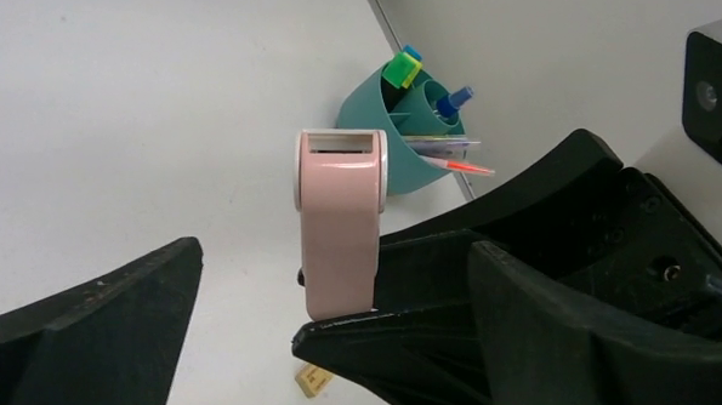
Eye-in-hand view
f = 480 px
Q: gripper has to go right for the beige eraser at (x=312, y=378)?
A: no
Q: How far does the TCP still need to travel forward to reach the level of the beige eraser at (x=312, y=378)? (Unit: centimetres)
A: around 5.4cm
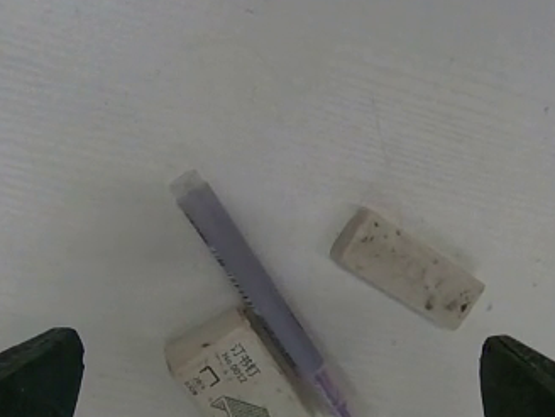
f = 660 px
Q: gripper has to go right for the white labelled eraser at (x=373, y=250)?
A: yes
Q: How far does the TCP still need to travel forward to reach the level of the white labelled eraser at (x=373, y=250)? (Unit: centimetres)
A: around 6.3cm
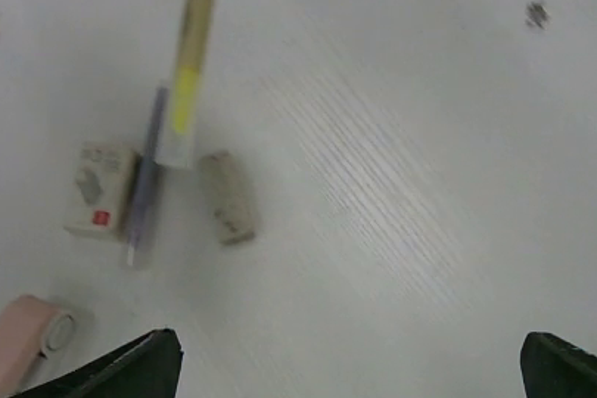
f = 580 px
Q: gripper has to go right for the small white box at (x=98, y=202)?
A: no
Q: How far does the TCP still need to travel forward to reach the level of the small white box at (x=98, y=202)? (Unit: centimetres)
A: around 15.7cm
